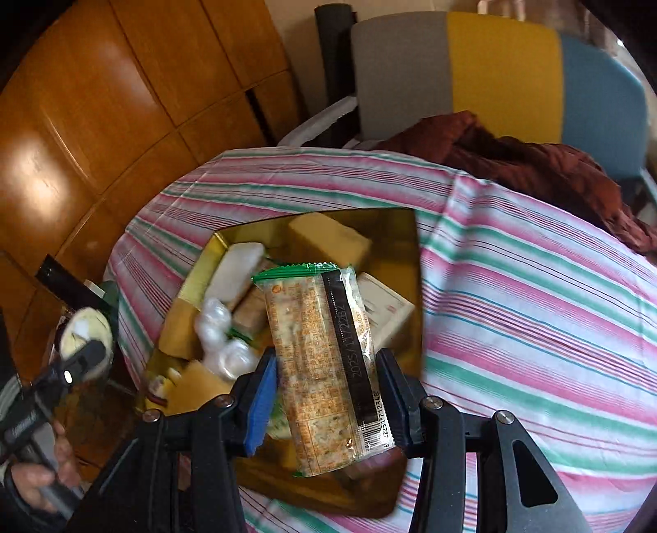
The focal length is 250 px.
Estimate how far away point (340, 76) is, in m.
0.78
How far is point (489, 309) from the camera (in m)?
0.21
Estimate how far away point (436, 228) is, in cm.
28.5
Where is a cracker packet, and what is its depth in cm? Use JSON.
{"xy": [315, 310], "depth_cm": 11.7}
